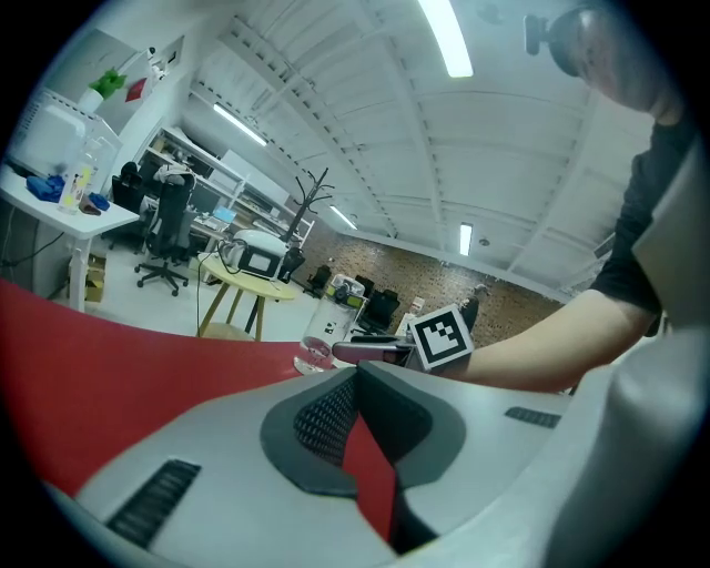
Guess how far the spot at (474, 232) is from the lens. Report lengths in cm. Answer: 294.5
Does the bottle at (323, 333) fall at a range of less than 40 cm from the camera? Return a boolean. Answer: True
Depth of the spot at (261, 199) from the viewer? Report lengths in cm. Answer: 328.1
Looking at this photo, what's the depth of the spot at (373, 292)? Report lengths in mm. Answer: 4518
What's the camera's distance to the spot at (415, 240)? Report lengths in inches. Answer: 176.7
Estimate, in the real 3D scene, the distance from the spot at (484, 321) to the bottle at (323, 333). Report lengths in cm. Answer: 425.1
